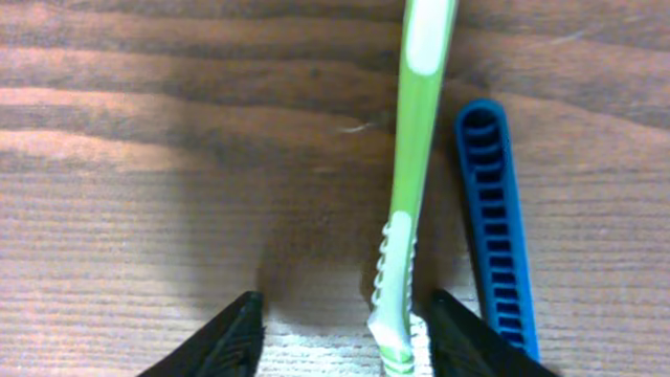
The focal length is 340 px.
[request] Where along the depth axis is point <83, 49>, counting from the camera, in mm? No need to be exact.
[reply] 86 mm
[request] Is point <539, 102> nearer than 41 mm to the camera or not?
[reply] no
[request] Would you say point <471, 237> lies more than 200 mm from where the camera is?
[reply] no
[request] What is the depth value of point <106, 34>, in mm? No need to be exact.
[reply] 85 mm
[request] how far is it point <106, 34> to point <191, 113>
(Unit: mm) No need to be exact.
[reply] 28 mm
[request] For this image, determine the depth of point <554, 186>. (Unit: mm) No need to be exact.
[reply] 90 mm
[request] the depth at point <191, 113>, in mm? No need to be exact.
[reply] 89 mm
[request] What's the depth to point <333, 271>, in mm? No need to be exact.
[reply] 98 mm
